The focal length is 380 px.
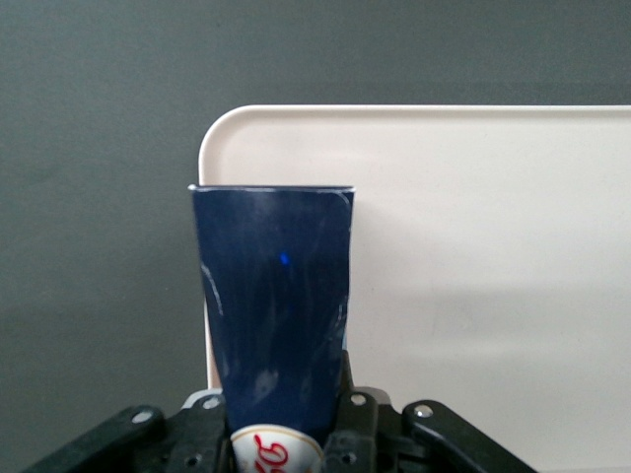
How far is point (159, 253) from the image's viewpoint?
24.3 centimetres

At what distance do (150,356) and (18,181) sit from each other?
13.5 centimetres

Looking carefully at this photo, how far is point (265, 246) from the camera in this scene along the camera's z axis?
8.6cm

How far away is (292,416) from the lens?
3.73 inches

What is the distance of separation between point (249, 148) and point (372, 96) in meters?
0.084

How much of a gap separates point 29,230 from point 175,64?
0.137m

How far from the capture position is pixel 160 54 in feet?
0.763

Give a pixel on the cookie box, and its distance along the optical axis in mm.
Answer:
(274, 321), 89 mm

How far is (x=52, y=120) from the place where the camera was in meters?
0.232

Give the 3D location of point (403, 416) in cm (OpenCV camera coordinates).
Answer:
(2.5, 5.1, 11.1)

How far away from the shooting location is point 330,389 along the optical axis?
0.097 m

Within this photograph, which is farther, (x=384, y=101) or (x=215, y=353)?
(x=384, y=101)

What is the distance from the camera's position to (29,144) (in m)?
0.232

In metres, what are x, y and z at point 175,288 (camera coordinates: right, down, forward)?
(-0.092, 0.030, 0.246)

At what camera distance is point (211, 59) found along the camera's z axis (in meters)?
0.235

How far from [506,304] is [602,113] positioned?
14.1cm

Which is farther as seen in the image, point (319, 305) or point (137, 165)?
point (137, 165)

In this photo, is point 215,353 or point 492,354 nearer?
point 215,353

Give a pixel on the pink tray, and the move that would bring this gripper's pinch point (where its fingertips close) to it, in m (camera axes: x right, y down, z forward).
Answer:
(473, 277), offset (0.116, -0.028, 0.092)
